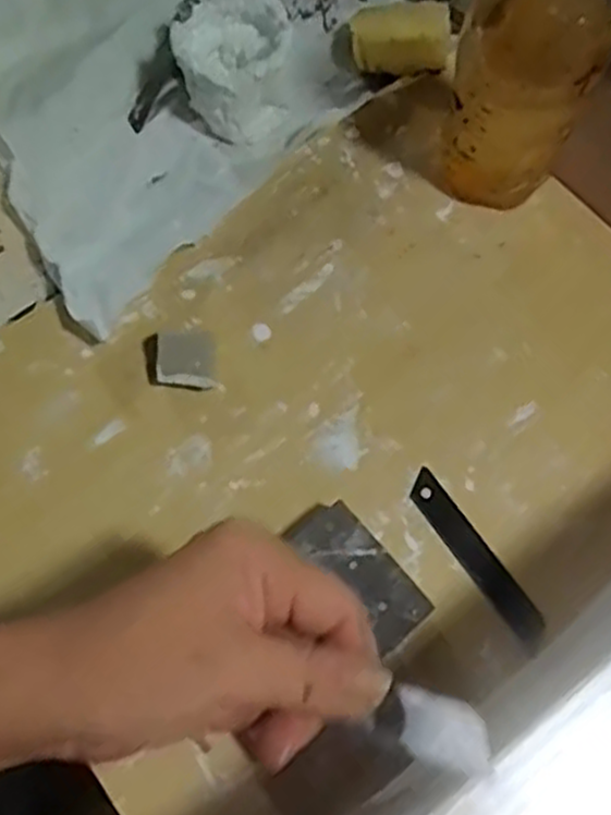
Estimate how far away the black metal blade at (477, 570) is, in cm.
41.9
